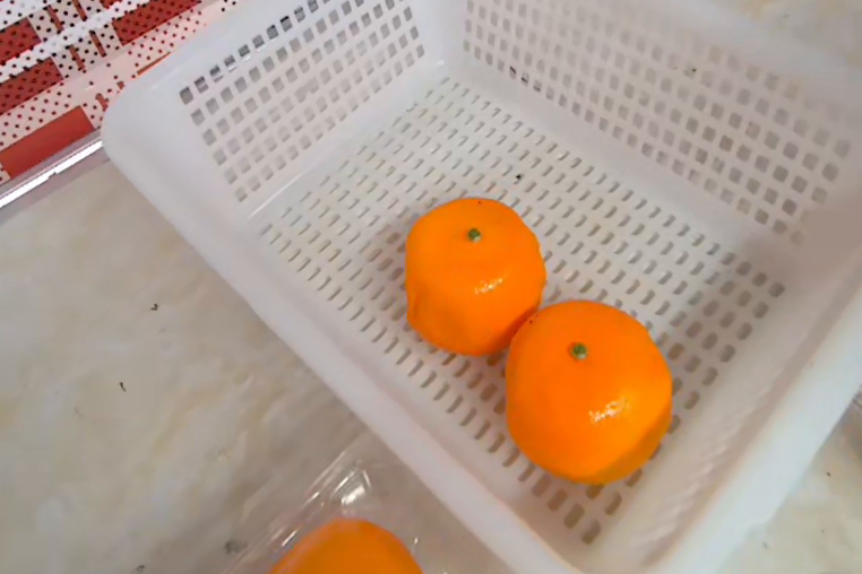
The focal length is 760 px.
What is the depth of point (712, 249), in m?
0.430
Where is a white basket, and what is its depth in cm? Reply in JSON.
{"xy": [732, 190], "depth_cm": 42.1}
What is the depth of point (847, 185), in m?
0.369
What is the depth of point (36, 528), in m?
0.376
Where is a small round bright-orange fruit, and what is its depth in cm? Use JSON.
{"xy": [475, 275], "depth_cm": 36.7}
